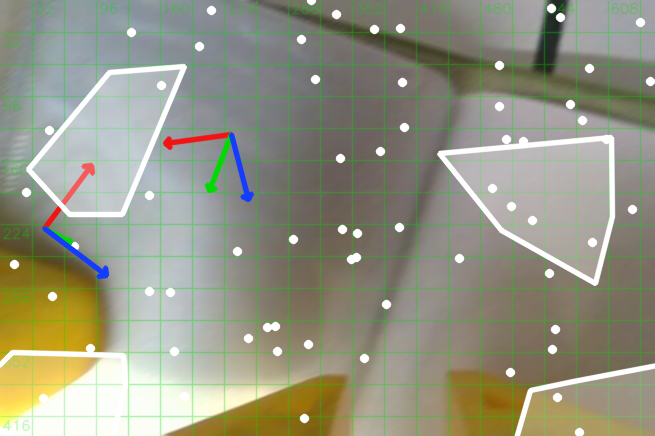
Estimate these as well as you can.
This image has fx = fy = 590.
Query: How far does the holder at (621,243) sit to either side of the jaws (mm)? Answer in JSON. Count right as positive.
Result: {"right_mm": 38}
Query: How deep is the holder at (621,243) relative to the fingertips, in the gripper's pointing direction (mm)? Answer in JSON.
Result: {"answer_mm": 16}
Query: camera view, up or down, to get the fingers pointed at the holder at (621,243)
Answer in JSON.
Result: {"answer": "up"}
